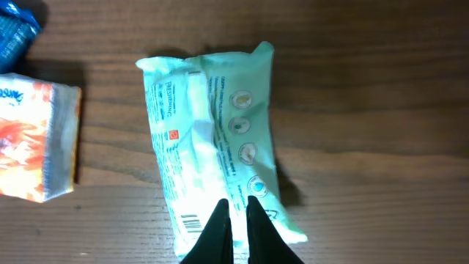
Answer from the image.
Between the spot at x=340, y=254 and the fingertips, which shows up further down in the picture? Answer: The spot at x=340, y=254
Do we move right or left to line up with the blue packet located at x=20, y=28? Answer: Left
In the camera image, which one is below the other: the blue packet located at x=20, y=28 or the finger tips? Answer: The finger tips
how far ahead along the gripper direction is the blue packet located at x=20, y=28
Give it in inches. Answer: Approximately 3.6 in
